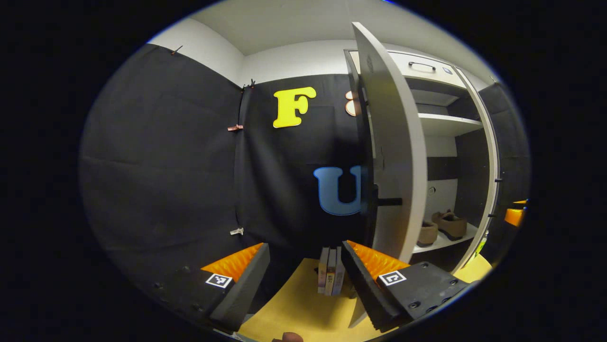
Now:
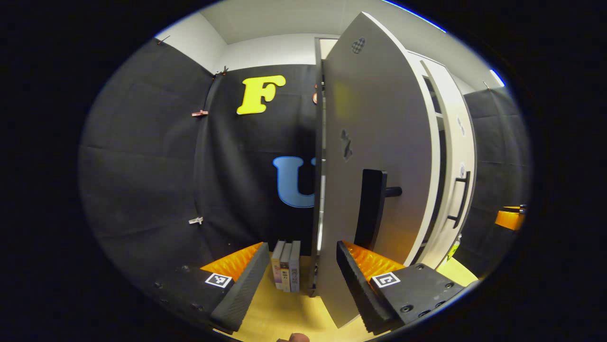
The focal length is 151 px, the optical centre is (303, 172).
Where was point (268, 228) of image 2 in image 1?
[310, 236]
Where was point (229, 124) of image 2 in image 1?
[267, 137]
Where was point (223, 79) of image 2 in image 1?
[252, 92]
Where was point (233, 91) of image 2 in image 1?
[265, 105]
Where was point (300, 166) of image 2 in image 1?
[340, 176]
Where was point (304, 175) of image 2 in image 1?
[344, 185]
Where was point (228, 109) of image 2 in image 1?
[264, 123]
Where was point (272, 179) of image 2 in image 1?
[314, 190]
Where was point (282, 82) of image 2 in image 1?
[313, 94]
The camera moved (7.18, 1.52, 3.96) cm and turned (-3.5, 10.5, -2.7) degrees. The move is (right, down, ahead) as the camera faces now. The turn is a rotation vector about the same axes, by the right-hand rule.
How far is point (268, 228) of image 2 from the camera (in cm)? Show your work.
Same point in image 1: (310, 236)
Lens distortion: too large to triangulate
Estimated depth ≈ 87.5 cm
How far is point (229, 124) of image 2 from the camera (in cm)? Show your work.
Same point in image 1: (267, 137)
Lens distortion: too large to triangulate
Estimated depth ≈ 81.3 cm
